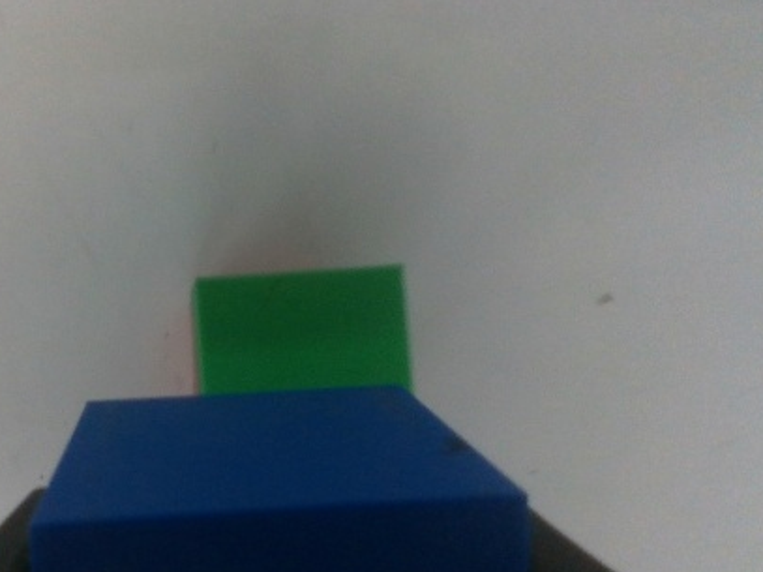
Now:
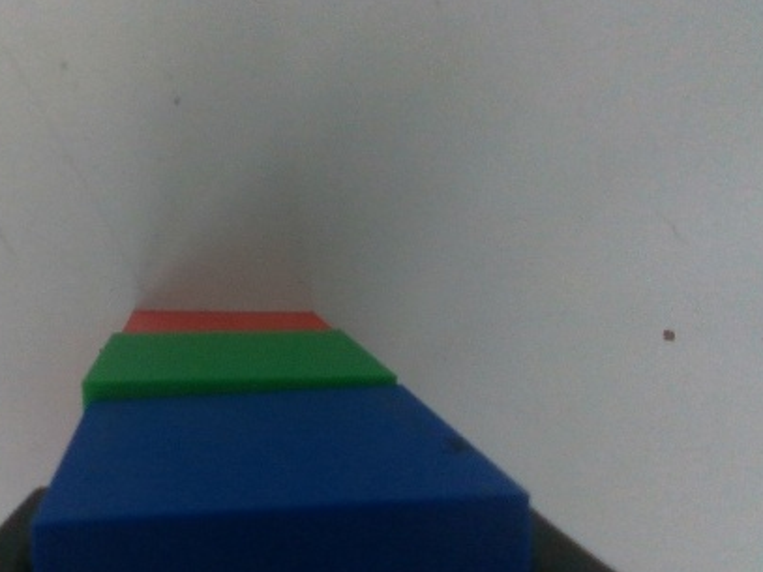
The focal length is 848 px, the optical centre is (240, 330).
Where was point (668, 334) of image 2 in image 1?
[606, 297]
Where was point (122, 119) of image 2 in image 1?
[175, 157]
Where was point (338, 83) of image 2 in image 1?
[334, 123]
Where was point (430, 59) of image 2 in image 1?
[400, 102]
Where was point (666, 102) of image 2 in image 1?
[580, 123]
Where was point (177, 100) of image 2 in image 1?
[214, 141]
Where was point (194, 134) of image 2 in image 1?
[228, 165]
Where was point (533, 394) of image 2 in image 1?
[507, 352]
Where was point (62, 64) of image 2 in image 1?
[129, 120]
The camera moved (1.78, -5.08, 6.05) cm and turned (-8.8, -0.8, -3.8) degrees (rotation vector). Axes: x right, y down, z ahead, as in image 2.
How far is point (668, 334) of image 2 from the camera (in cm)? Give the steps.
Match in image 1: (606, 297)
Lens distortion: small
Corrected for the turn = (606, 297) rotated by (8.8, 0.8, 3.8) degrees = (632, 190)
Parallax in y = 190 − 334 = -144 px
Pixels from centre = 190 − 330 = -140 px
Depth = (focal length × move down − pixels from centre × move ahead) / parallax = (848 × (-5.08) − (-140) × 6.05) / (-144) = (-4307.84 − (-847)) / (-144) = -3460.84 / (-144) = 24.0 cm
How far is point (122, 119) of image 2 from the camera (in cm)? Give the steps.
Match in image 1: (175, 157)
Lens distortion: small
Corrected for the turn = (175, 157) rotated by (8.8, 0.8, 3.8) degrees = (201, 12)
Parallax in y = 12 − 119 = -107 px
Pixels from centre = 12 − 330 = -318 px
Depth = (focal length × move down − pixels from centre × move ahead) / parallax = (848 × (-5.08) − (-318) × 6.05) / (-107) = (-4307.84 − (-1923.9)) / (-107) = -2383.94 / (-107) = 22.3 cm
